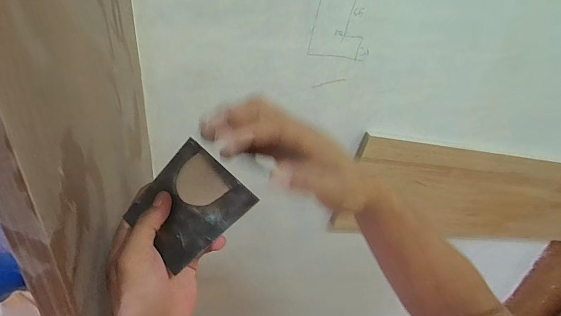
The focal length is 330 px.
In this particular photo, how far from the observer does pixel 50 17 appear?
0.211m

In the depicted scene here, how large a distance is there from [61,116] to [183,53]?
0.274m

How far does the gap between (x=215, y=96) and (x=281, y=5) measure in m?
0.163

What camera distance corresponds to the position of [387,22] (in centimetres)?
49.9

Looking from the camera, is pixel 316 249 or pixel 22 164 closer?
pixel 22 164

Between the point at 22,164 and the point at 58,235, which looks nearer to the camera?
the point at 22,164

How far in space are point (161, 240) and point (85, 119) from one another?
0.122 m

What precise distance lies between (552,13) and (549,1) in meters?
0.047

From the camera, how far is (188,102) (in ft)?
1.622

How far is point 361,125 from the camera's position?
58.2 centimetres

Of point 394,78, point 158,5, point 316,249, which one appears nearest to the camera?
point 158,5

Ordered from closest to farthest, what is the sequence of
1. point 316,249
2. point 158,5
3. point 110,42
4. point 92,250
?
point 92,250, point 110,42, point 158,5, point 316,249

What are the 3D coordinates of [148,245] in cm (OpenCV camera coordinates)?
(-11.3, 7.4, 27.7)

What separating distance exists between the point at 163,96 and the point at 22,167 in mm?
325

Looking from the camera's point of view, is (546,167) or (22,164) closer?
(22,164)

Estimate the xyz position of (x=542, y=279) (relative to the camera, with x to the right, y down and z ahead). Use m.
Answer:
(0.755, 0.349, 0.936)

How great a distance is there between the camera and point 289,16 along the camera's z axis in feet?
1.550

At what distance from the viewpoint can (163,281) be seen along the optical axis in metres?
0.281

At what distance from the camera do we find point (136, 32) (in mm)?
449

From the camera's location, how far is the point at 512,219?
77.1 centimetres

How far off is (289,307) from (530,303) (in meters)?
0.771

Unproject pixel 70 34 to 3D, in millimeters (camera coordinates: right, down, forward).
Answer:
(-155, -91, 240)

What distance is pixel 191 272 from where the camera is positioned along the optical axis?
1.047 ft
